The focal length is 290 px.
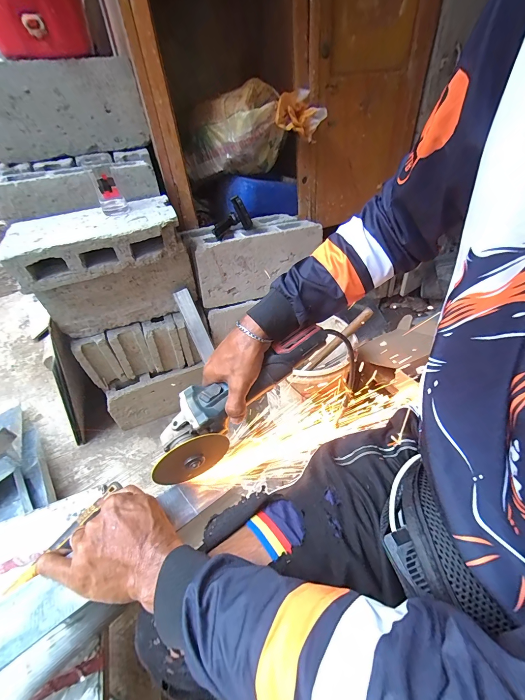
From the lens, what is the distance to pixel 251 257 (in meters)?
0.866

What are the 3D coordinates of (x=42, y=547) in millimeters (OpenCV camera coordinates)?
(-402, 361, 539)

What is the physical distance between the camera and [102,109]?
0.795 m

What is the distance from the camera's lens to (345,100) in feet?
3.204

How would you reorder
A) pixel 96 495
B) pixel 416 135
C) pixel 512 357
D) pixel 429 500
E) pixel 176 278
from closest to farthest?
pixel 512 357 → pixel 429 500 → pixel 96 495 → pixel 176 278 → pixel 416 135

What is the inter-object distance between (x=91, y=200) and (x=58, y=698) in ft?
3.165

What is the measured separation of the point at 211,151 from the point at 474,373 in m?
1.056

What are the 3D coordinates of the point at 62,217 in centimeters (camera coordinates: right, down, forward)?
(-50.8, -33.8, 75.0)

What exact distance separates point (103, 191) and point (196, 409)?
0.622 m

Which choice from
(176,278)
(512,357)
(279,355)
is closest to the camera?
(512,357)

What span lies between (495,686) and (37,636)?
337mm

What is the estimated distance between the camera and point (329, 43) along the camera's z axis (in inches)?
34.18

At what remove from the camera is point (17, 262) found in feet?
2.089

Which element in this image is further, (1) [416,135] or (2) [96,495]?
(1) [416,135]

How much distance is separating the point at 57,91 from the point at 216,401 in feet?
2.937

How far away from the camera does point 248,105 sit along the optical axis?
0.853 meters

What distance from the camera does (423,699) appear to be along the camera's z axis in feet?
0.457

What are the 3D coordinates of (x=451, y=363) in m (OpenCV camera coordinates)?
(0.134, 0.010, 0.210)

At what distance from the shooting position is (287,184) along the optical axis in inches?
41.73

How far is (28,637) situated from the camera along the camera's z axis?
9.90 inches

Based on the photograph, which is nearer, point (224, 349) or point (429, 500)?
point (429, 500)

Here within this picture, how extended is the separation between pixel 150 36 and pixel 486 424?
3.509 ft
